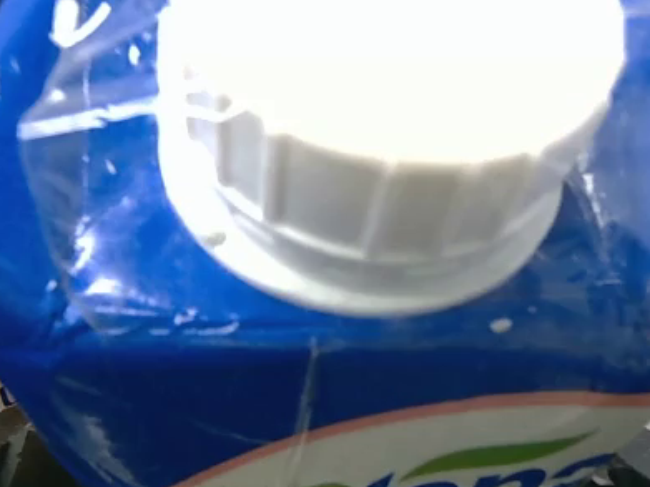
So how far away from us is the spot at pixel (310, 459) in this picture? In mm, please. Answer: Approximately 59 mm
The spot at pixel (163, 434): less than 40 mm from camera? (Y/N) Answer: N
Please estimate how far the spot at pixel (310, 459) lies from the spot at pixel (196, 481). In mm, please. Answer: Approximately 12 mm
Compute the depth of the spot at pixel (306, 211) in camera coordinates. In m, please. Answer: Approximately 0.047 m
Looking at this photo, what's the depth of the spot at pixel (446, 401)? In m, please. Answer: Approximately 0.054 m
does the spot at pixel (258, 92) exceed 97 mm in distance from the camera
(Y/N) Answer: N
